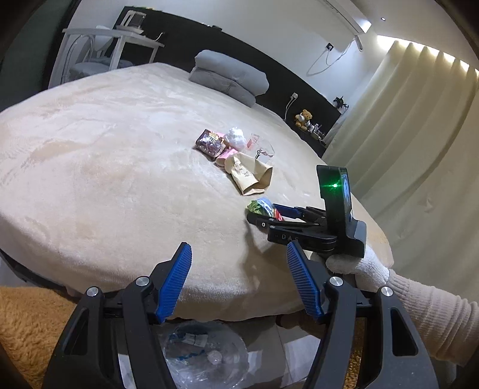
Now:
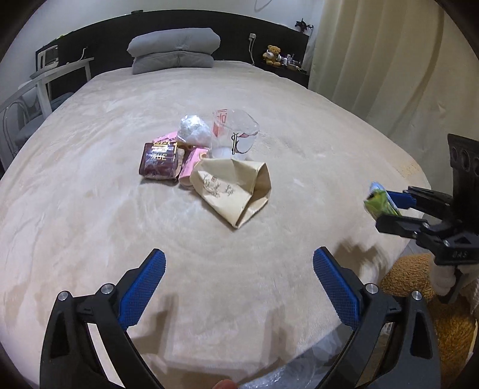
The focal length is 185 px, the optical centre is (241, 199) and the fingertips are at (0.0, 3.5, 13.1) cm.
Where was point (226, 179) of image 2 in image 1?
[247, 167]
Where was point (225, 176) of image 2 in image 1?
[247, 166]
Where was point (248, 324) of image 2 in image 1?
[231, 242]
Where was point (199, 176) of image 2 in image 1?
[233, 159]
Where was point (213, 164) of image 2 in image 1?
[244, 157]
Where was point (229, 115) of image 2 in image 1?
[259, 140]
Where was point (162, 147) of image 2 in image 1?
[214, 136]
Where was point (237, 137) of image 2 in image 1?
[260, 152]
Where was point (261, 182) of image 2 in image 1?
[265, 179]
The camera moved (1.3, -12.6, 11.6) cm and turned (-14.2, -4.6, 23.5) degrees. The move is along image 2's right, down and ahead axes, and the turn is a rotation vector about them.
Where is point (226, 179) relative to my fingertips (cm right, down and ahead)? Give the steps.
Same point in image 1: (247, 167)
Lens distortion: small
Corrected for the turn = (247, 167) rotated by (14.2, 4.6, -23.5) degrees = (238, 115)
Shift in y = 115 - 179 = -64 px
Pixels from centre = 115 - 199 = -84 px
Depth = (focal length * move down - pixels from centre * move ahead) / shift = (185 * (-12.6) - (-84) * 11.6) / (-64) = (-2331 - (-974.4)) / (-64) = -1356.6 / (-64) = 21.2 cm
Right of the camera = (x - centre x) * depth / focal length = (226 - 241) * 21.2 / 185 = -1.7 cm
Down from the camera = (y - centre y) * depth / focal length = (179 - 199) * 21.2 / 185 = -2.3 cm
From the fingertips = (right, down, depth) - fingertips = (-1.7, -2.3, 21.2) - (0.0, 3.5, 13.1) = (-1.7, -5.8, 8.1) cm
If I closed now, would that point be between the fingertips? no
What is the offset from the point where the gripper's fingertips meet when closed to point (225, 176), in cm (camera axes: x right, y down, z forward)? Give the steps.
Same point in image 1: (247, 166)
Lens distortion: small
Corrected for the turn = (247, 166) rotated by (14.2, 4.6, -23.5) degrees = (238, 114)
Shift in y = 114 - 176 = -62 px
Pixels from centre = 114 - 199 = -85 px
Depth = (focal length * move down - pixels from centre * move ahead) / shift = (185 * (-12.6) - (-85) * 11.6) / (-62) = (-2331 - (-986)) / (-62) = -1345 / (-62) = 21.7 cm
Right of the camera = (x - centre x) * depth / focal length = (225 - 241) * 21.7 / 185 = -1.9 cm
Down from the camera = (y - centre y) * depth / focal length = (176 - 199) * 21.7 / 185 = -2.7 cm
From the fingertips = (right, down, depth) - fingertips = (-1.9, -2.7, 21.7) - (0.0, 3.5, 13.1) = (-1.9, -6.2, 8.6) cm
If I closed now, would that point be between the fingertips? no
